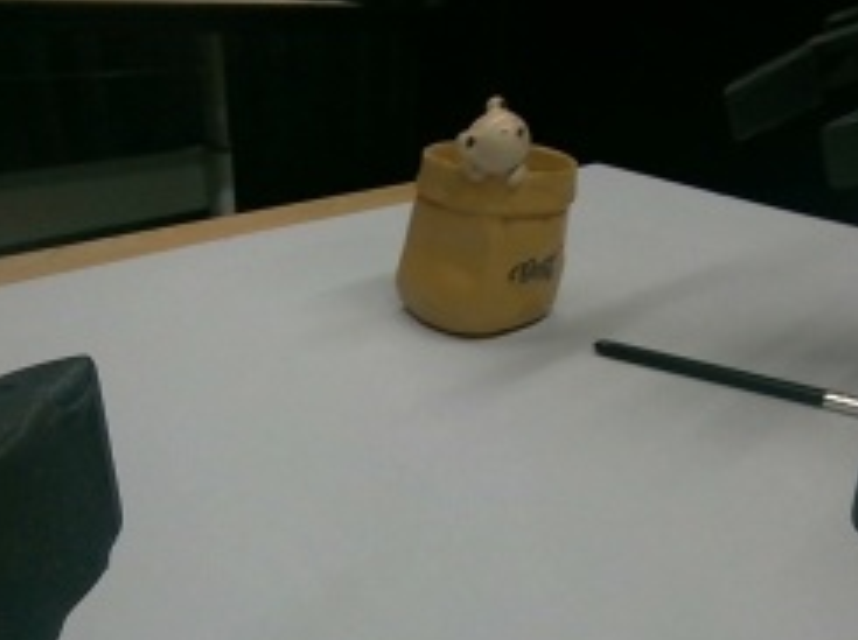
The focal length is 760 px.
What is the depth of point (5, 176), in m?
1.581
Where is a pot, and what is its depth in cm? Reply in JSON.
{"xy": [488, 239], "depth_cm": 34.6}
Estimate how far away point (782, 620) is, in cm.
21.7
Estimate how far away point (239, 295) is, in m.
0.403
